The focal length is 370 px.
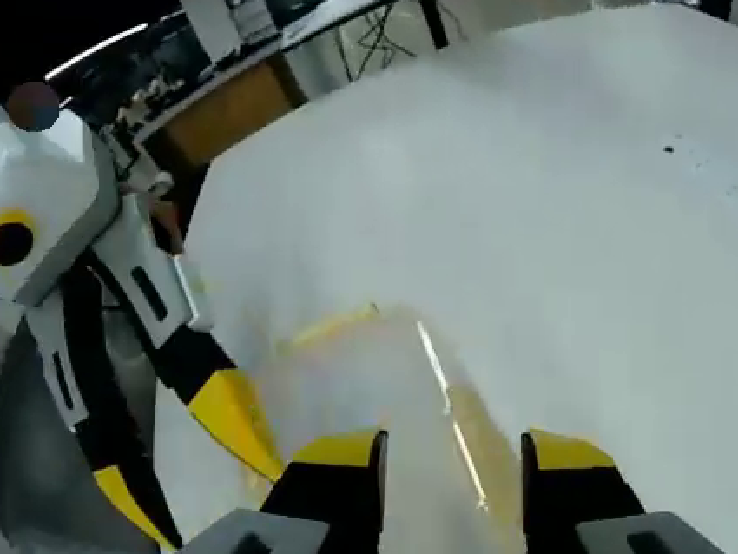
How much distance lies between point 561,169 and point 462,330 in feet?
0.60

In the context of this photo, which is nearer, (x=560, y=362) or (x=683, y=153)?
(x=560, y=362)

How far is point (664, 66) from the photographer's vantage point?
1.109ft

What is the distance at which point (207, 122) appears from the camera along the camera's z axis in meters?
1.89

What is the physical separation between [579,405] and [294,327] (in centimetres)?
22.8

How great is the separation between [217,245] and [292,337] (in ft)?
0.73

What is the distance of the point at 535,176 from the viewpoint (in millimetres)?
301

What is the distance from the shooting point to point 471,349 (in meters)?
0.23

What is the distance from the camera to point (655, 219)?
8.71 inches

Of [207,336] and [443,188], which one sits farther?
[443,188]

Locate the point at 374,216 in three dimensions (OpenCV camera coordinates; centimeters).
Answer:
(0.4, -5.9, 35.4)

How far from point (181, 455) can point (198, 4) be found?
497.1 cm

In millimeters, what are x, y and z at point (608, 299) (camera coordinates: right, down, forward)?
(157, 16, 206)

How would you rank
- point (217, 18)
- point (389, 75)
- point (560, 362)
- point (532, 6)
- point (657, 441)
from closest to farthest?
point (657, 441) → point (560, 362) → point (389, 75) → point (532, 6) → point (217, 18)

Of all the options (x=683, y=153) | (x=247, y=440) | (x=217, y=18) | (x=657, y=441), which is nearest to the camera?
(x=247, y=440)

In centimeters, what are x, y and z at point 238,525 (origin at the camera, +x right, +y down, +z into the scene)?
(-2.7, 4.6, 5.5)

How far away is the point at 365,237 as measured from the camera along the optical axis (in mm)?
341

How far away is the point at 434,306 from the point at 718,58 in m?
0.63

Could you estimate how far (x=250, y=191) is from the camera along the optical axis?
51.0 cm

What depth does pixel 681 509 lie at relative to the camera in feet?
0.37

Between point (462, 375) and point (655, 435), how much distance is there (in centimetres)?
12.7

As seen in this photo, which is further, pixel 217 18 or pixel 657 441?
pixel 217 18

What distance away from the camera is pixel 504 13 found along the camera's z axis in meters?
3.00
